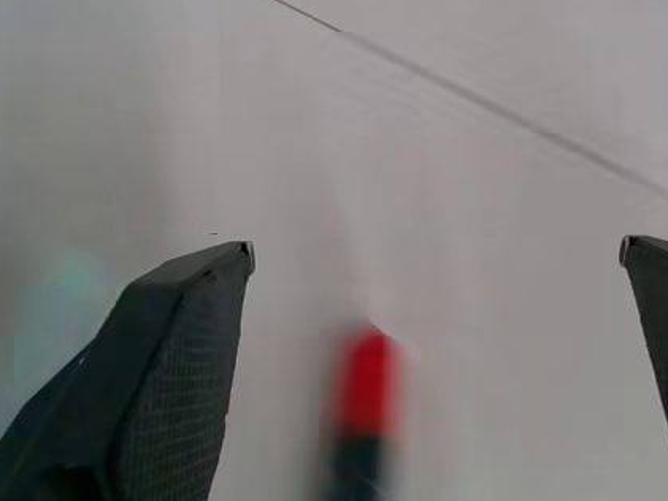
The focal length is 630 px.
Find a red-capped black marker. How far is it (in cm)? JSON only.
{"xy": [365, 400], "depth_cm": 17.8}
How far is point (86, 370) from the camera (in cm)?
6.3
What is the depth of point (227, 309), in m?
0.091
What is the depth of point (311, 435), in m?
0.169
